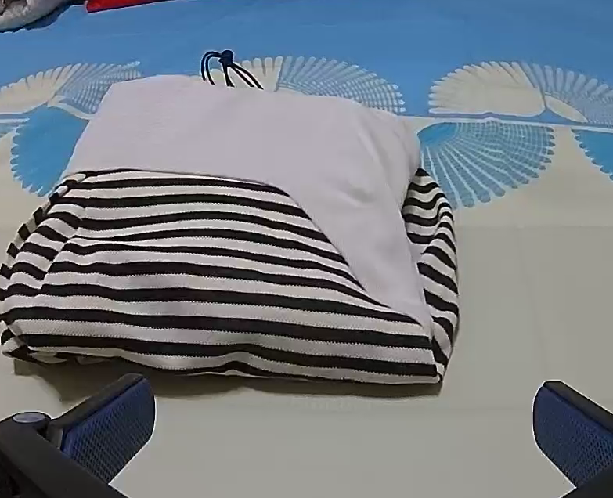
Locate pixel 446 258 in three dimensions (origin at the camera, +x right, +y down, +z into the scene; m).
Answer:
(0.092, 0.006, 0.377)

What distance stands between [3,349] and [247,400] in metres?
0.165

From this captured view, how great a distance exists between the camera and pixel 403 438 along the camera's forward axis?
304 mm

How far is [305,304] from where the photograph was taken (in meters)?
0.324

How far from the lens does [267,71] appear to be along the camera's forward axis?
694 millimetres

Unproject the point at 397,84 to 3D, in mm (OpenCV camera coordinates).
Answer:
(102, -188, 645)

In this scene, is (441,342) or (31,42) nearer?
(441,342)

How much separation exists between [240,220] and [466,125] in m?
0.306

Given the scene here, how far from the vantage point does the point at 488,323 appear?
0.364 metres

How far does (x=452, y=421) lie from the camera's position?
1.018ft

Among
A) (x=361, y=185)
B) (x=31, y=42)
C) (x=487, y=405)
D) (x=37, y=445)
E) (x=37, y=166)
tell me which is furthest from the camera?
(x=31, y=42)

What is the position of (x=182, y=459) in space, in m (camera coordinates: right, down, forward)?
(-0.069, 0.114, 0.301)

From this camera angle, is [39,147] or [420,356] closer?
[420,356]

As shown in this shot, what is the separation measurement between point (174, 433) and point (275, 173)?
0.183 metres

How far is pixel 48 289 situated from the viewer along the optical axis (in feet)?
1.042

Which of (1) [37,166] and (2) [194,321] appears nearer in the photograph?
(2) [194,321]

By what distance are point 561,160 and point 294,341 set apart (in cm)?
33.7

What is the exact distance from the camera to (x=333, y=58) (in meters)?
0.711

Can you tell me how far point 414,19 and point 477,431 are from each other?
67.7 centimetres

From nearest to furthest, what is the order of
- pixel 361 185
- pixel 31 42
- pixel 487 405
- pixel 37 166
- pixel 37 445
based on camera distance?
pixel 37 445 → pixel 487 405 → pixel 361 185 → pixel 37 166 → pixel 31 42

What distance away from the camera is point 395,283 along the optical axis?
354mm

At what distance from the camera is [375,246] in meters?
0.366

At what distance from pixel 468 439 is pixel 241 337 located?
0.451ft
